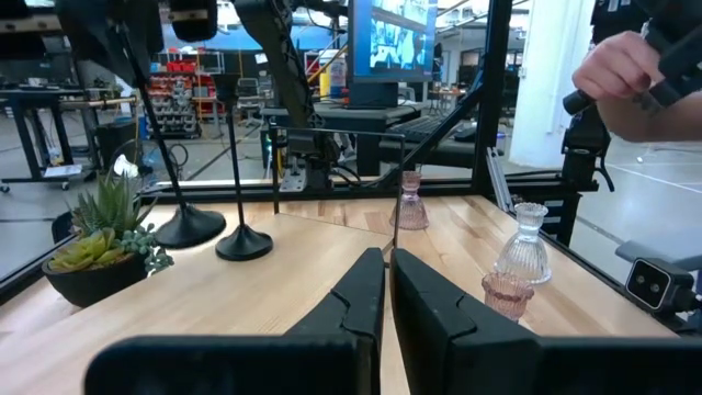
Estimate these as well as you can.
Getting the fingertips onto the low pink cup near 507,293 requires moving 12.1 cm to the right, 12.4 cm down and 16.3 cm forward.
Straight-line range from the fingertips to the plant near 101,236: 41.5 cm.
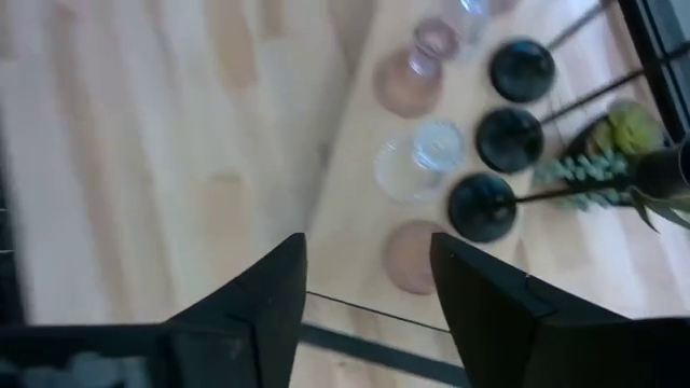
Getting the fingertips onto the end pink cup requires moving 5.8 cm to the right, 11.5 cm down and 19.3 cm forward.
